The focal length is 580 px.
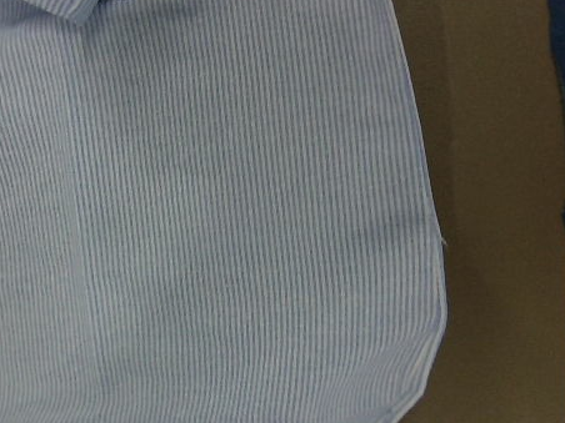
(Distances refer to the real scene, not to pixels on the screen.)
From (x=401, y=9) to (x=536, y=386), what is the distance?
0.160 metres

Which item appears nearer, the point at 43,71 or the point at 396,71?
the point at 396,71

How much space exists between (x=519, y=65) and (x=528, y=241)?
0.069m

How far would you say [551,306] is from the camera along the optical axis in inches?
9.27

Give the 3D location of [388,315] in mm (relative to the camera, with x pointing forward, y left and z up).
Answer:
(239, -43, -42)

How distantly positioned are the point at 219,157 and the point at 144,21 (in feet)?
0.224

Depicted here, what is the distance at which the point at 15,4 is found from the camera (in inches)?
10.04

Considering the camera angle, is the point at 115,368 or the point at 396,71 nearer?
the point at 396,71

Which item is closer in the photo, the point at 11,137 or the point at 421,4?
the point at 421,4

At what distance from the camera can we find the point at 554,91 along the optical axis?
0.231m

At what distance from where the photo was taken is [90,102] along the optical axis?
25.3 centimetres

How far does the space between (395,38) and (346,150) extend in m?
0.048

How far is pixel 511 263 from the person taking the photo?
237mm

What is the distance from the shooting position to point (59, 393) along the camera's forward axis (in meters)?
0.260

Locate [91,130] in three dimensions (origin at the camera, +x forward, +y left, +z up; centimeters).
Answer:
(25.3, 8.5, 3.6)

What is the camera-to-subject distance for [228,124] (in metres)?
0.247

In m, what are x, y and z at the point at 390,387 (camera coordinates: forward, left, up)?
(0.215, -0.039, -0.064)

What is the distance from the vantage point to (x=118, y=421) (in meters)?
0.258

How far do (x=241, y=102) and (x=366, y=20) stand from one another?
61 millimetres

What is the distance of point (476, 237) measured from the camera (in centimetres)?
23.8

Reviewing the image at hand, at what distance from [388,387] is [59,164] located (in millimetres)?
169
